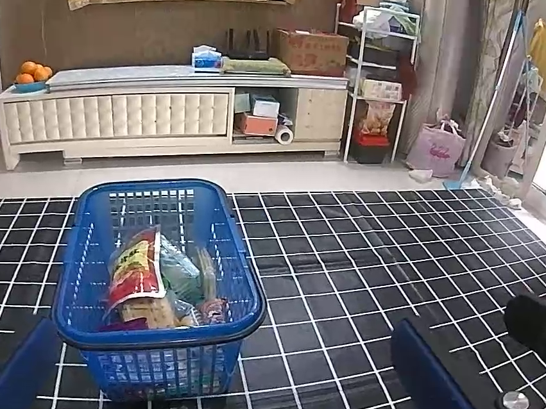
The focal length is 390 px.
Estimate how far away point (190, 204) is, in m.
0.520
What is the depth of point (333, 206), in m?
0.726
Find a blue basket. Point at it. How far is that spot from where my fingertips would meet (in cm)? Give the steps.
Where the fingertips would meet: at (221, 304), depth: about 13.1 cm
Blue basket: at (185, 363), depth: about 31.9 cm
Forward = object depth - fingertip depth = 31.9 - 13.1 = 18.8 cm
Right of the fingertips: about -3.1 cm
Down from the fingertips: about 10.5 cm
Distance = sqrt(forward^2 + right^2 + down^2) = sqrt(18.8^2 + (-3.1)^2 + 10.5^2) = 21.8 cm
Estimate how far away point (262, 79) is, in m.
1.778
